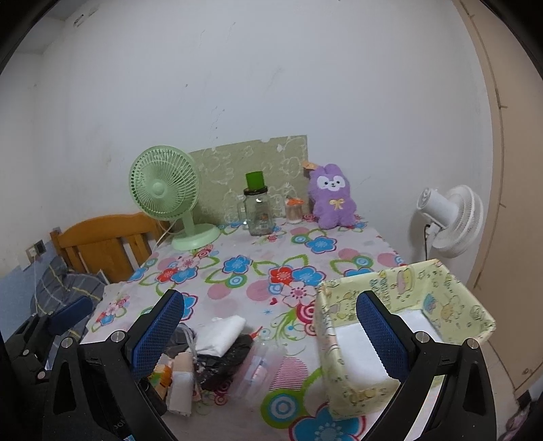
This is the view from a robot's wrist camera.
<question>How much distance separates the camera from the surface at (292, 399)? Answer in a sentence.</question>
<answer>The distance from the camera to the surface at (292, 399) is 19.6 cm.</answer>
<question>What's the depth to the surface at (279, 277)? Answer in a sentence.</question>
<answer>The surface at (279, 277) has a depth from the camera of 43.4 cm.</answer>
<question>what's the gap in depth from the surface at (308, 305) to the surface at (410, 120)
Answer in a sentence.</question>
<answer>The depth of the surface at (410, 120) exceeds that of the surface at (308, 305) by 24.4 cm.</answer>
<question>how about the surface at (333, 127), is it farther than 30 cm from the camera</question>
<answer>yes</answer>
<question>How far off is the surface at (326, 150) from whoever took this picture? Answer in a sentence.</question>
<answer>Along the camera's viewing axis, the surface at (326, 150) is 66.5 cm out.</answer>
